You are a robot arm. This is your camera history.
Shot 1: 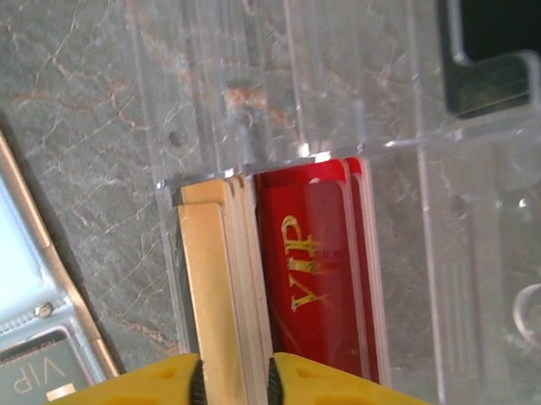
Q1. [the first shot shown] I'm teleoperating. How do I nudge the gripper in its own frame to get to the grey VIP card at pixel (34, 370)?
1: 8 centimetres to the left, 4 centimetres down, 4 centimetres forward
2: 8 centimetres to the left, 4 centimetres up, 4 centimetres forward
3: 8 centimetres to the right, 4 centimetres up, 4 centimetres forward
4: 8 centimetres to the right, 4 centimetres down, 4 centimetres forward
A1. 1: 8 centimetres to the left, 4 centimetres down, 4 centimetres forward

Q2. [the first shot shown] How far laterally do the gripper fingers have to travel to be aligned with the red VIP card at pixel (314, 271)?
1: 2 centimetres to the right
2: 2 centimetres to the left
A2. 1: 2 centimetres to the right

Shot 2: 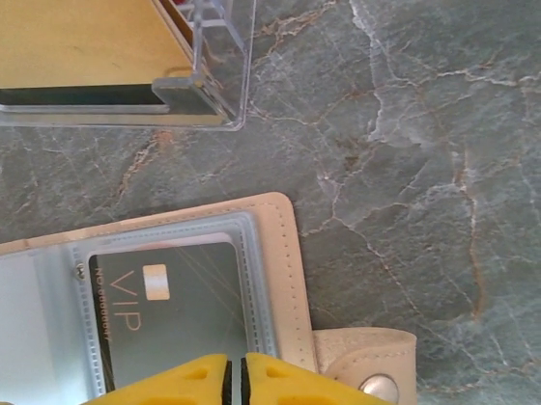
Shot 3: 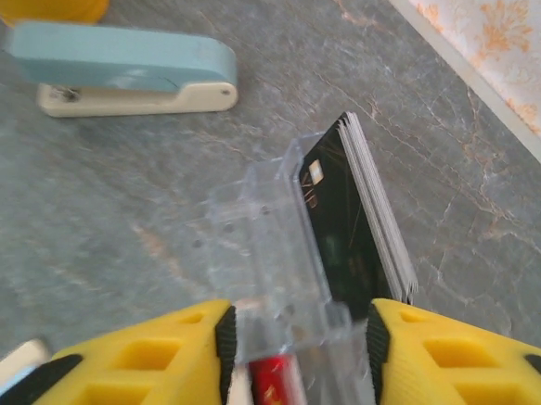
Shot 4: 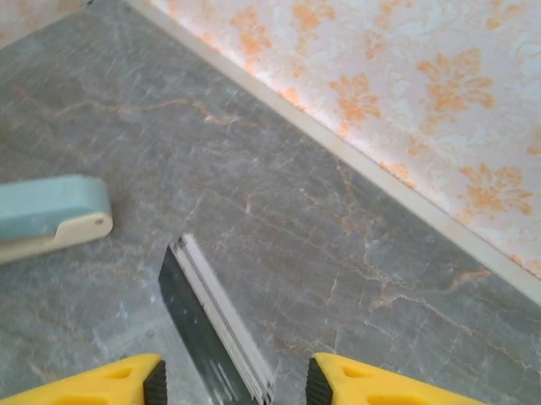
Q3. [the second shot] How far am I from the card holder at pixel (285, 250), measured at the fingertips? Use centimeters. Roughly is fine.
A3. 3 centimetres

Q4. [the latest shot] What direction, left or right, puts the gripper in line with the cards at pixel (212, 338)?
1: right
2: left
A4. 2: left

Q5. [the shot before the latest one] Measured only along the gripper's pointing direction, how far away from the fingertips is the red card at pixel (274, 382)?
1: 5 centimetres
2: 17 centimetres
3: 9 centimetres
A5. 1: 5 centimetres

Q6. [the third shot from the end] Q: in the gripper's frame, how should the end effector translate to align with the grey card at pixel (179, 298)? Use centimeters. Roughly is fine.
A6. 2 centimetres to the left, 0 centimetres up

